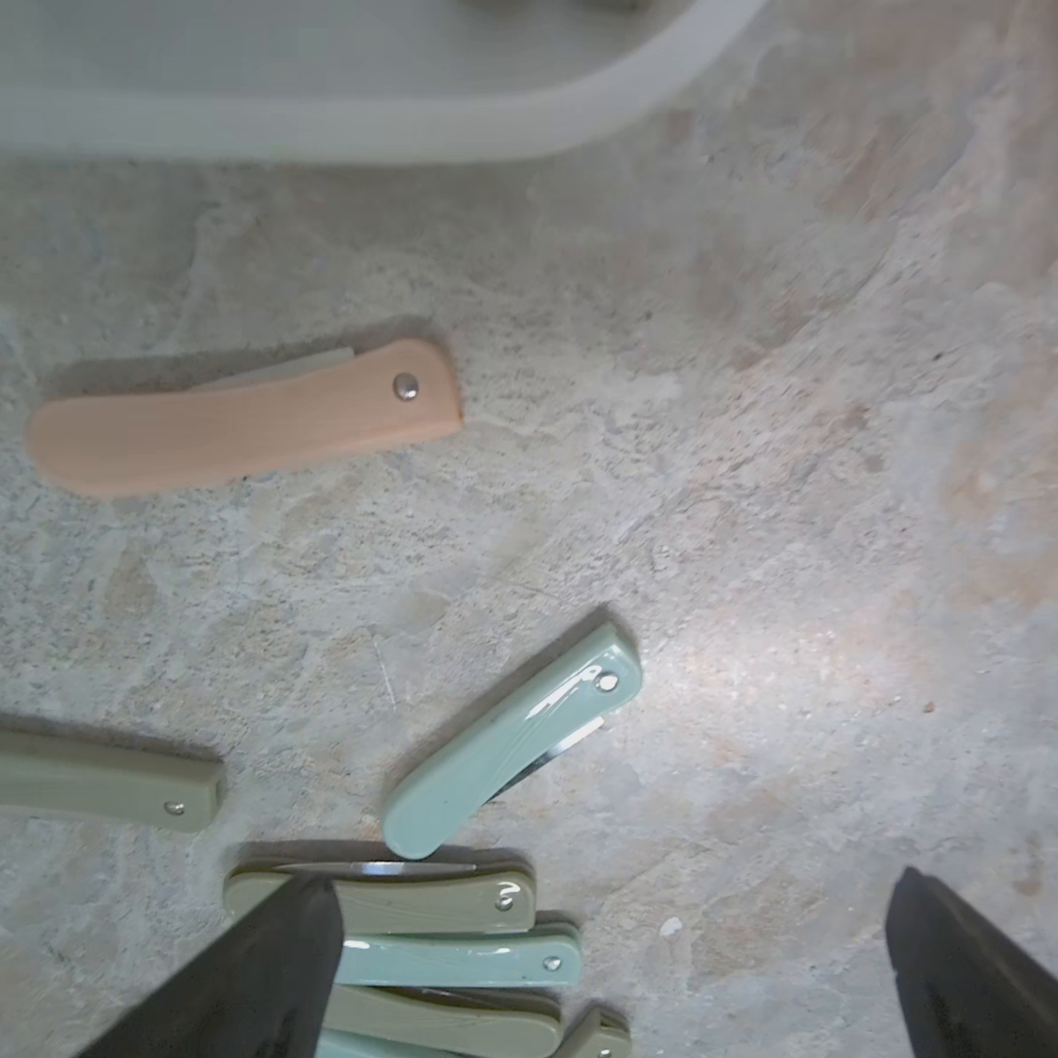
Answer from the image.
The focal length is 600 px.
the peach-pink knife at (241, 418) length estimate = 3.9 in.
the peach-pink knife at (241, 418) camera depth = 5.4 in.
